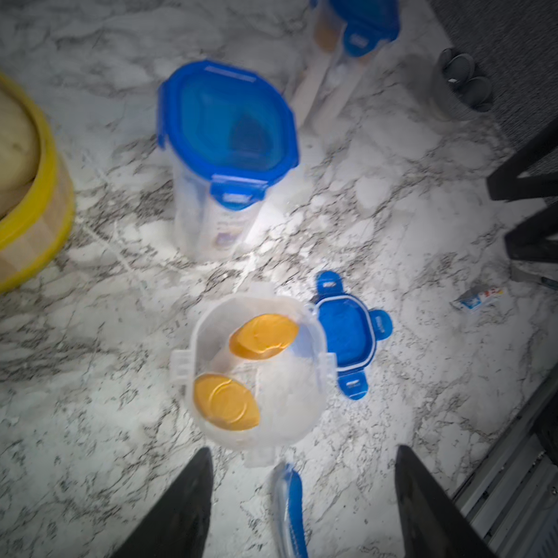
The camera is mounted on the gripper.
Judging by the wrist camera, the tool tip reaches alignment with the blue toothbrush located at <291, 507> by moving down.
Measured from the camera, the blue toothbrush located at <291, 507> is 26.2 centimetres away.
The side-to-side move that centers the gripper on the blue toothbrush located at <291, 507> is 0.6 centimetres left.
